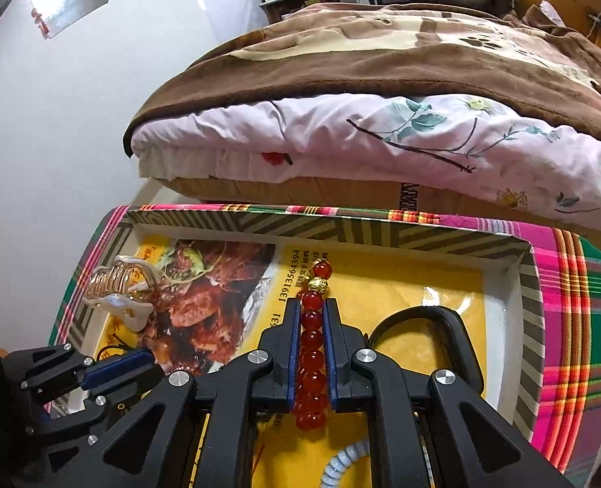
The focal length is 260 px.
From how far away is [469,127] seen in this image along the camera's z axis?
0.259 metres

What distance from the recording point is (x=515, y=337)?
8.7cm

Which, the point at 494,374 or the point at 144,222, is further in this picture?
the point at 144,222

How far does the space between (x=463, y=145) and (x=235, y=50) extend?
0.772 meters

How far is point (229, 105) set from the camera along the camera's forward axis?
0.469 meters

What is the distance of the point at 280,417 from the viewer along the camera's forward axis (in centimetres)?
11.3

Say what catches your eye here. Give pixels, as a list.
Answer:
- red bead bracelet (312, 346)
- black band (436, 329)

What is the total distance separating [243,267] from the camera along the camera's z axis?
17.3cm

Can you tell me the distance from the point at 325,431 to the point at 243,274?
111 millimetres

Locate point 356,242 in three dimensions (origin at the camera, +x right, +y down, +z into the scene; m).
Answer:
(0.032, -0.001, 0.142)

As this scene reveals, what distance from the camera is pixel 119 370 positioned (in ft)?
0.368

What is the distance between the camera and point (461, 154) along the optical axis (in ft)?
0.908

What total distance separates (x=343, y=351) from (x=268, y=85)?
0.524 metres

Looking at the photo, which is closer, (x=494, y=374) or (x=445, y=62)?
(x=494, y=374)

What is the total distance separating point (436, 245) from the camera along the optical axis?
0.120 meters

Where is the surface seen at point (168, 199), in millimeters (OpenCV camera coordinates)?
(-707, -237, 1228)

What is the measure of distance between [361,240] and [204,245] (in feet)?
0.414

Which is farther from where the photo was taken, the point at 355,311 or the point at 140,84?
the point at 140,84
